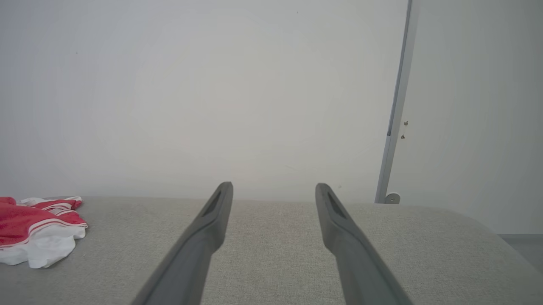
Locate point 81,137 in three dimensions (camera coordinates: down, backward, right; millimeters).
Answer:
(-38, -568, -528)

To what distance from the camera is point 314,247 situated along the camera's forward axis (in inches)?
12.01

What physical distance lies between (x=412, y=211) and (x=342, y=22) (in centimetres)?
41.1

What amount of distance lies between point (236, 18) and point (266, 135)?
27.1 cm

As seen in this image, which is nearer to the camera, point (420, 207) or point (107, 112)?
point (420, 207)

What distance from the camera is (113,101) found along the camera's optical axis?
525mm

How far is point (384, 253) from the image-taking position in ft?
0.959

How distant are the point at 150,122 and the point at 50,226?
11.69 inches

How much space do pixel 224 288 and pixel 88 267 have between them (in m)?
0.208

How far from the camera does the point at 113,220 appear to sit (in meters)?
0.392

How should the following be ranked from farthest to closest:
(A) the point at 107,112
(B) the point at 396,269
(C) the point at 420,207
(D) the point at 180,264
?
(A) the point at 107,112
(C) the point at 420,207
(B) the point at 396,269
(D) the point at 180,264

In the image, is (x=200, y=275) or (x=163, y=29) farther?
(x=163, y=29)

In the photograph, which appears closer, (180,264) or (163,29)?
(180,264)

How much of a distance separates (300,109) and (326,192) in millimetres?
432

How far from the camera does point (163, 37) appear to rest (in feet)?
1.542

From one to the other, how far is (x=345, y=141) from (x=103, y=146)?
2.154ft

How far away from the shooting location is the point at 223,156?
560mm

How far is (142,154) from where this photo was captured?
22.62 inches

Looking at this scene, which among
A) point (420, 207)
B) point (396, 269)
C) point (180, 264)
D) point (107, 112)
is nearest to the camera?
point (180, 264)

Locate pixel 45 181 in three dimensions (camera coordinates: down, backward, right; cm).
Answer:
(9.3, -62.0, -70.1)

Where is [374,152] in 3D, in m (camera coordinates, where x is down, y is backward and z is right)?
(0.004, -0.533, 0.268)

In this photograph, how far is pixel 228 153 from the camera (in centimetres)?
55.6

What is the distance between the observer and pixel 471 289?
23.3cm
